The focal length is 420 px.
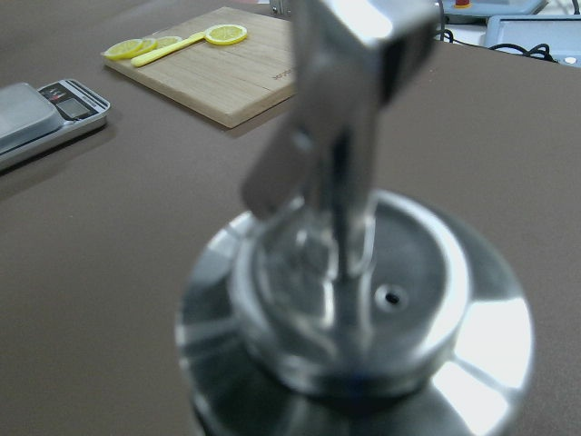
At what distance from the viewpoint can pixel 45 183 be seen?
1.336 feet

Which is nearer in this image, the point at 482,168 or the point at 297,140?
the point at 297,140

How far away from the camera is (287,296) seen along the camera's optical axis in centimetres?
13.2

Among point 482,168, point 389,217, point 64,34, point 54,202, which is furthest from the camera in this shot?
point 64,34

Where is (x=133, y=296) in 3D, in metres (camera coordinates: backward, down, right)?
(-0.287, 0.055, -0.108)

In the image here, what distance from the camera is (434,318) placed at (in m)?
0.12

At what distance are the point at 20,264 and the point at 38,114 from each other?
0.19 meters

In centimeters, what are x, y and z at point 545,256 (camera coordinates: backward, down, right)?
(-27.0, 2.6, 16.3)

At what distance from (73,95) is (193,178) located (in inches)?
9.45

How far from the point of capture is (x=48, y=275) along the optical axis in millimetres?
312

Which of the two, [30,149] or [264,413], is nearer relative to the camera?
[264,413]

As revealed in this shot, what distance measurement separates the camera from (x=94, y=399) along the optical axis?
23.4cm

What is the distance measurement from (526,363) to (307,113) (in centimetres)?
18.5

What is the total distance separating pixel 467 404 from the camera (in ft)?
0.39

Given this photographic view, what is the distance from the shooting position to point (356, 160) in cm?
10.7

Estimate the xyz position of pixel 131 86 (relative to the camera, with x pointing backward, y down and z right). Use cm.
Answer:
(-56.1, -17.4, -21.5)

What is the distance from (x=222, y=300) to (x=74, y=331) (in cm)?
17.4

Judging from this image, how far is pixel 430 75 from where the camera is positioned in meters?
0.48

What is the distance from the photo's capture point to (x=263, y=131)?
432 millimetres

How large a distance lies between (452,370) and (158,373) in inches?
6.95

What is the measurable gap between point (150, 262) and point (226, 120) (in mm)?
192

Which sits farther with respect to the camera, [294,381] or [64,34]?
[64,34]

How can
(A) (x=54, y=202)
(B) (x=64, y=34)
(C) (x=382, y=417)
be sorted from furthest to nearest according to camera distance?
(B) (x=64, y=34), (A) (x=54, y=202), (C) (x=382, y=417)
